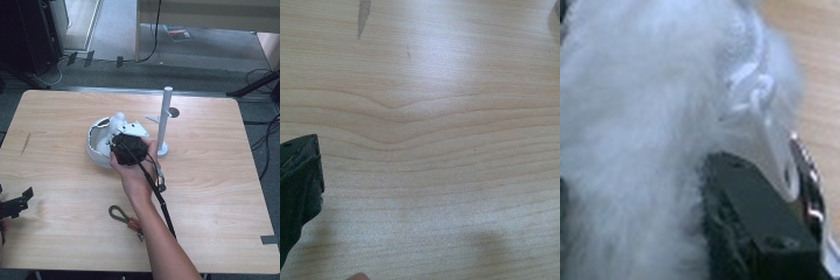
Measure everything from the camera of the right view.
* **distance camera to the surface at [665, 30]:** 9.5 centimetres
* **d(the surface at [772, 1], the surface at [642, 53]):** 28.4 centimetres
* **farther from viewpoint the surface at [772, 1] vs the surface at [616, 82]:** the surface at [772, 1]
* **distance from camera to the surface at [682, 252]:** 8.6 centimetres
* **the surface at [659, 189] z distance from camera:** 8.8 centimetres
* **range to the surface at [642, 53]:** 9.4 centimetres
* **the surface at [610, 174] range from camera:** 8.7 centimetres
